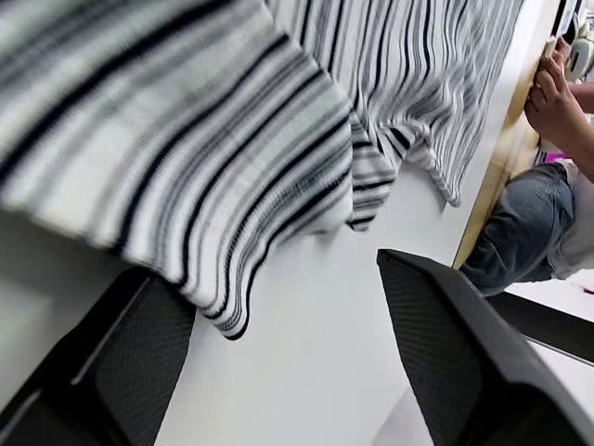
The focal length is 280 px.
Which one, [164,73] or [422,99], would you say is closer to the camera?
[164,73]

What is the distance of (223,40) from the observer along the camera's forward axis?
68mm

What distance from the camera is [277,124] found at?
0.084 meters

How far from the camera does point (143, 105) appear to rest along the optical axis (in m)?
0.064

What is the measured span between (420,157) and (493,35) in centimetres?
12.9

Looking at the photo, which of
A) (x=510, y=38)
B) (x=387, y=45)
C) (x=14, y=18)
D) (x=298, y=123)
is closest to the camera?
(x=14, y=18)

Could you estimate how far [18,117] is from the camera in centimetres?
5.4

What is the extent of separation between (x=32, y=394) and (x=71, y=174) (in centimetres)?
4.3

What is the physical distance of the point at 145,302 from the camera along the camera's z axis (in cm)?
6.4

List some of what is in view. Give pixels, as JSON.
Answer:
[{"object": "sleeve hem", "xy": [232, 296]}]

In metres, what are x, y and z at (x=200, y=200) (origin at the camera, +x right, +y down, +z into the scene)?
(-0.025, -0.010, 0.074)

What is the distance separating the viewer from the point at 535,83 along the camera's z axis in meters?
0.508

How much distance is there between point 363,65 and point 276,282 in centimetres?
9.8

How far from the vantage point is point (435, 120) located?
18.8 centimetres

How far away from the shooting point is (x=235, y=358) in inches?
5.03

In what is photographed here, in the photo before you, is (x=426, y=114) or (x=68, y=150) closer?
(x=68, y=150)

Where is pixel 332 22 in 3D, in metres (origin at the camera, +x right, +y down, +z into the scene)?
(0.012, -0.071, 0.093)

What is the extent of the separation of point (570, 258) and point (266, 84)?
1.027 meters
